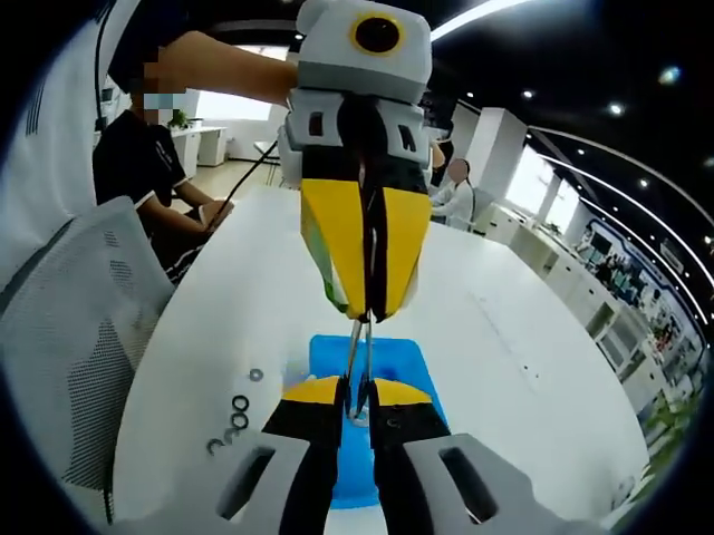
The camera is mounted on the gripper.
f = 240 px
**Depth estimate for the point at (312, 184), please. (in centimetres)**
Looks like 8.3 centimetres.

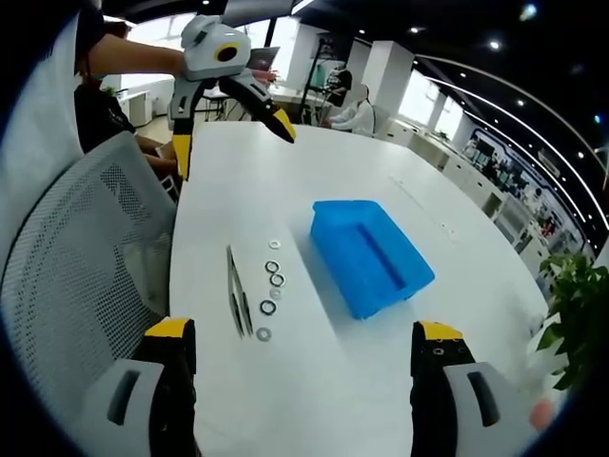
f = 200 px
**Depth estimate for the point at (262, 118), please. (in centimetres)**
Looks like 22.4 centimetres.

